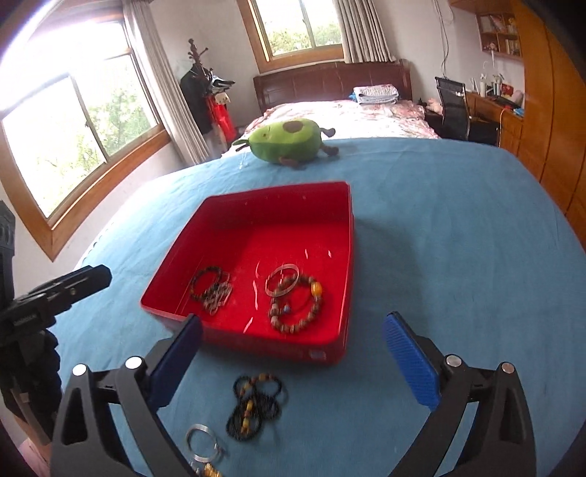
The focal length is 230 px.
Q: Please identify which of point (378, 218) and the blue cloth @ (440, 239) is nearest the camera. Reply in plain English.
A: Between point (378, 218) and the blue cloth @ (440, 239), the lens is nearest to the blue cloth @ (440, 239).
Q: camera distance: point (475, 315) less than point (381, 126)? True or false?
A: true
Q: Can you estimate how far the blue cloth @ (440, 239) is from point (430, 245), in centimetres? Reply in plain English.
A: distance from point (430, 245) to the blue cloth @ (440, 239) is roughly 2.2 centimeters
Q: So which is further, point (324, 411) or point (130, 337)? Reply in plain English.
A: Of the two, point (324, 411) and point (130, 337), the farther is point (130, 337).
